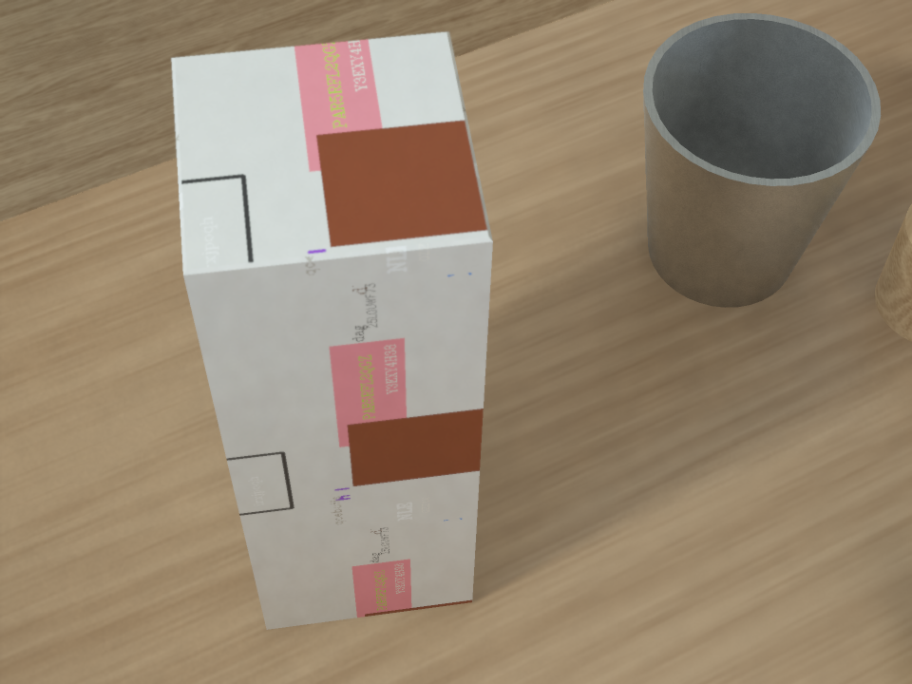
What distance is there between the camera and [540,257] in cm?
54.9

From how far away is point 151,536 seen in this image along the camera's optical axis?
48.1 cm

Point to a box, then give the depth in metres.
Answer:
(340, 314), 0.327 metres

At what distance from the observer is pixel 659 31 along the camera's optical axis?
0.618 meters

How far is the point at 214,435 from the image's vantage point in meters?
0.503

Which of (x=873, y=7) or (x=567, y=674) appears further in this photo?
(x=873, y=7)

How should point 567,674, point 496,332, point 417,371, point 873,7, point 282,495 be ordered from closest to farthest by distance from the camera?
point 417,371 < point 282,495 < point 567,674 < point 496,332 < point 873,7

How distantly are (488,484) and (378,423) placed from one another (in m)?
0.133

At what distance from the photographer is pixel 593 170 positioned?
1.883 feet

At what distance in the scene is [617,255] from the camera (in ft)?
1.805

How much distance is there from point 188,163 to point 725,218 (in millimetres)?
220

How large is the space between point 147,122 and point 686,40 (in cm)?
134.7

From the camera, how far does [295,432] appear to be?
366 mm

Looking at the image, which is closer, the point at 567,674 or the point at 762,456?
the point at 567,674

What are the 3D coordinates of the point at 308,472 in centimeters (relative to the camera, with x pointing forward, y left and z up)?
(38.3, 3.9, -3.5)

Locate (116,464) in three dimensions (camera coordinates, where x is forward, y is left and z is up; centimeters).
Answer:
(49.6, 11.6, -4.2)

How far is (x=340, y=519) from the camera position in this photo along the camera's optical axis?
0.408 metres

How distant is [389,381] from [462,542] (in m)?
0.095
